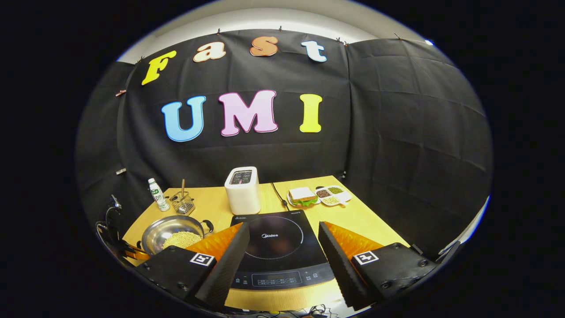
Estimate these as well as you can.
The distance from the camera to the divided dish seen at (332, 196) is 63.1 cm.
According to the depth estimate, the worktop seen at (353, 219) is 46.7 cm from the camera.
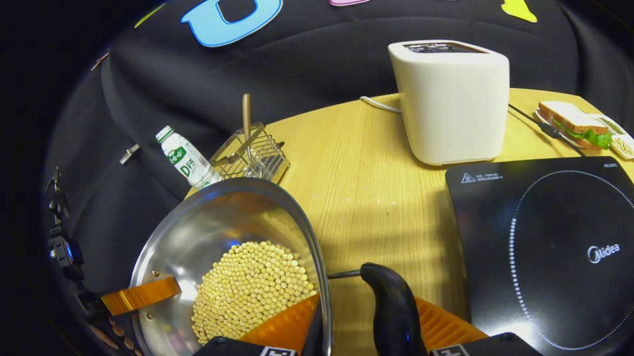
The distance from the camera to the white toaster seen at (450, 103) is 18.1 cm.
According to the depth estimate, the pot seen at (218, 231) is 23.4 cm from the camera.
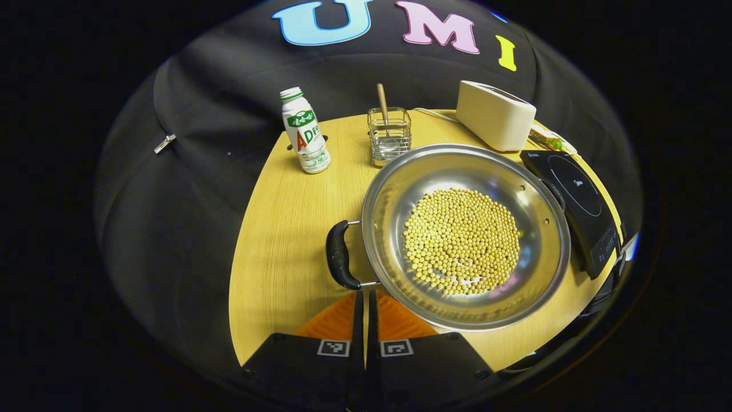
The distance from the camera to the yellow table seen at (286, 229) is 28.1 cm.
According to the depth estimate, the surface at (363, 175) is 34.6 cm from the camera.
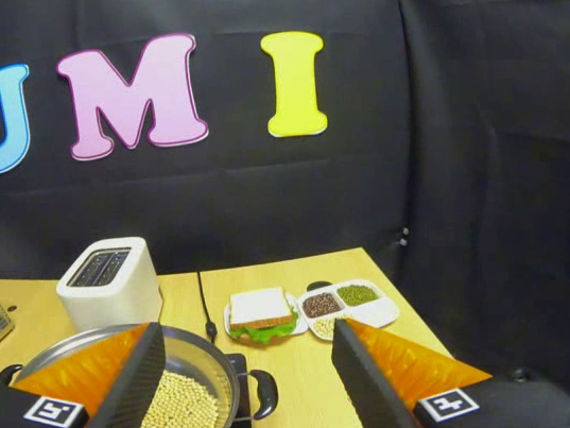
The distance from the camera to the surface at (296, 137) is 90.1 cm.
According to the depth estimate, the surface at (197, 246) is 93.0 cm from the camera.
